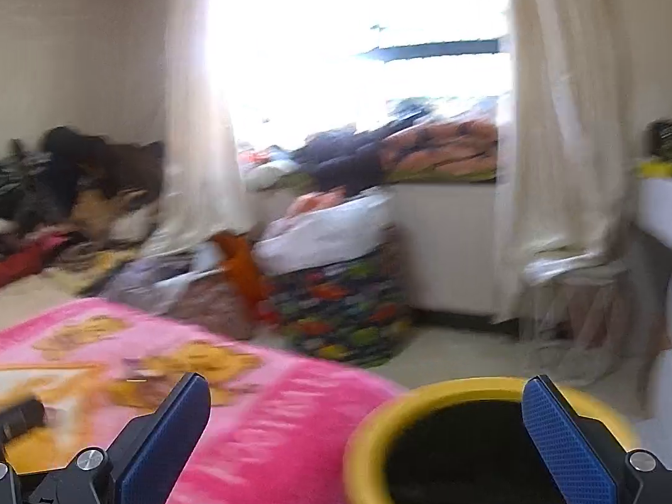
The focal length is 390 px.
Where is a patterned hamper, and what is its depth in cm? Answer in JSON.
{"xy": [342, 311], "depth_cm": 135.1}
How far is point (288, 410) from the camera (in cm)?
43.1
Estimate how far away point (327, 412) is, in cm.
43.2
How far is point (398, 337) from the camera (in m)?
1.517
